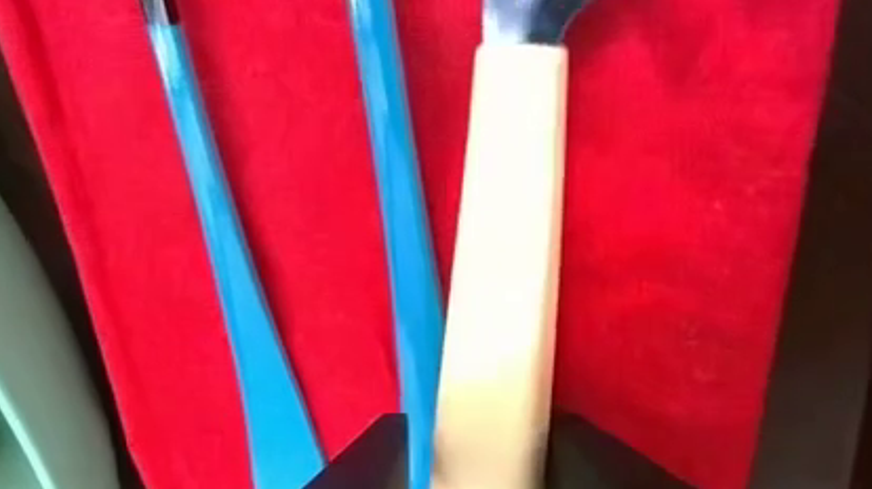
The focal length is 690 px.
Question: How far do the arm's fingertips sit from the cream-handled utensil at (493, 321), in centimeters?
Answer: Estimated at 2.2 cm.

